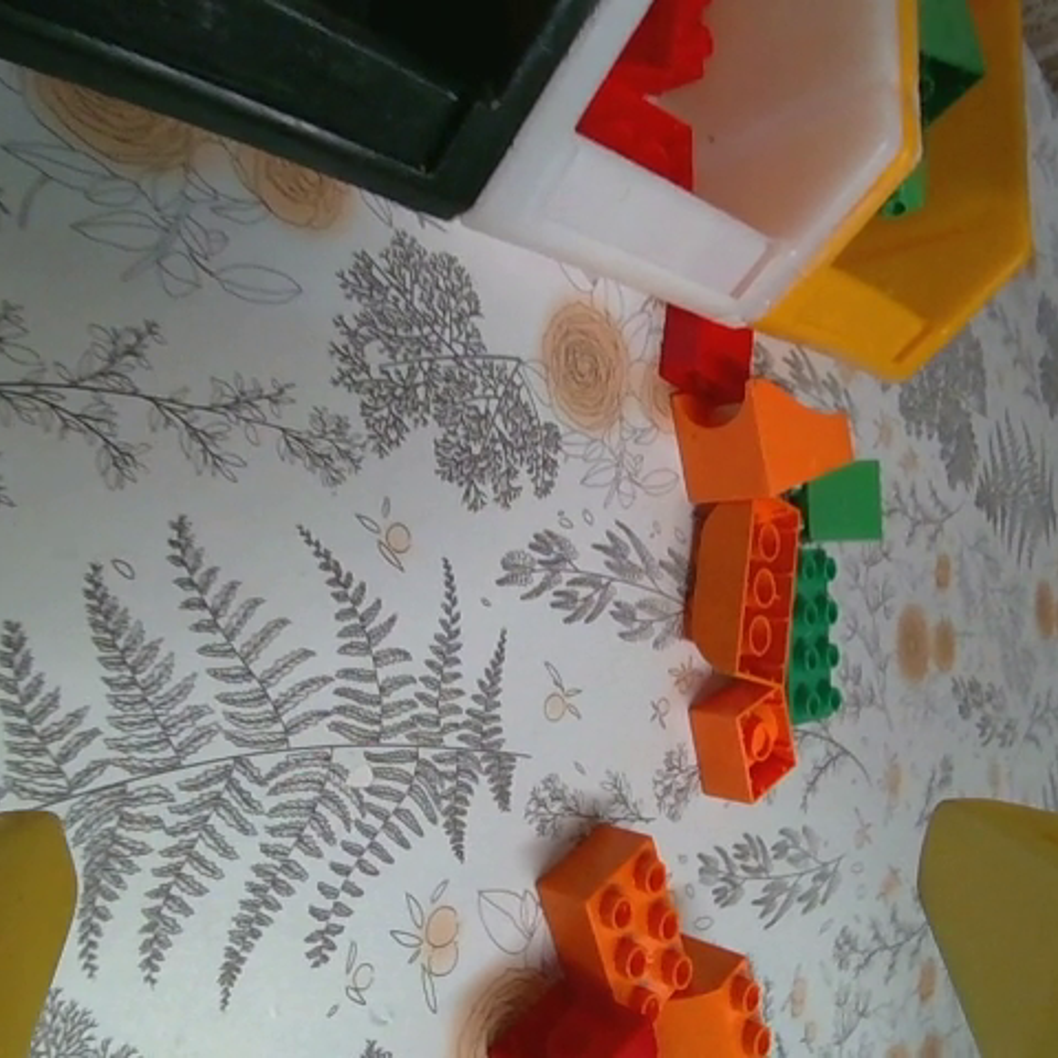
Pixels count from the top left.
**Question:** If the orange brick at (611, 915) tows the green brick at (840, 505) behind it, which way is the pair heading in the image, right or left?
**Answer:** left

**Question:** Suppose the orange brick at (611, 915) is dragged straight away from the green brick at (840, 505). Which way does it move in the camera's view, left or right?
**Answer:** left

